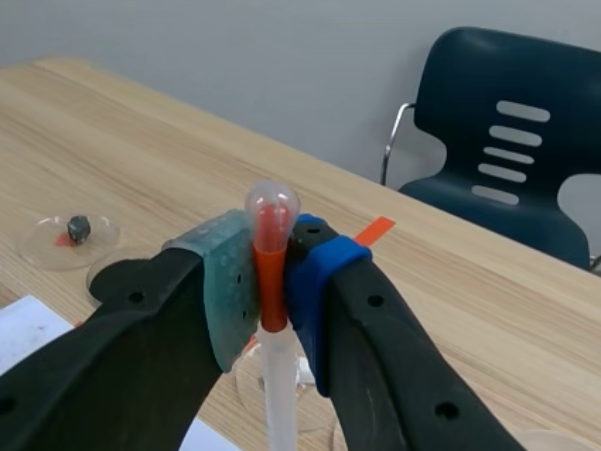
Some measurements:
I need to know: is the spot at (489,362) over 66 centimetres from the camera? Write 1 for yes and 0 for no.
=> 0
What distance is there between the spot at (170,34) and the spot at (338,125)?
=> Straight line: 41.6 centimetres.
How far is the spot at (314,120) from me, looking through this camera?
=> 128.4 centimetres, roughly.
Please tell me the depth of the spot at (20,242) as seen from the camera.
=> I'd estimate 53.6 centimetres.
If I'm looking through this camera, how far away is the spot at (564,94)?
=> It's roughly 105.6 centimetres from the lens.
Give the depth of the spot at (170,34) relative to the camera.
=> Close to 115.6 centimetres.
